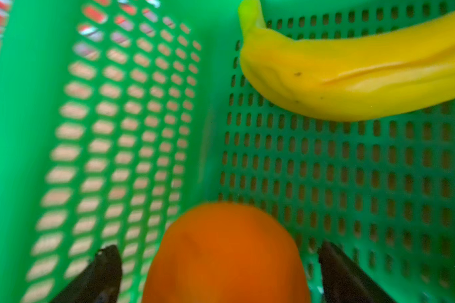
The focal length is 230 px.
The side of the image the green basket at (127, 128) must move toward to reach the fruit at (227, 281) is the right.
Vertical direction of the green basket at (127, 128) from the fruit at (227, 281) in the frame: up
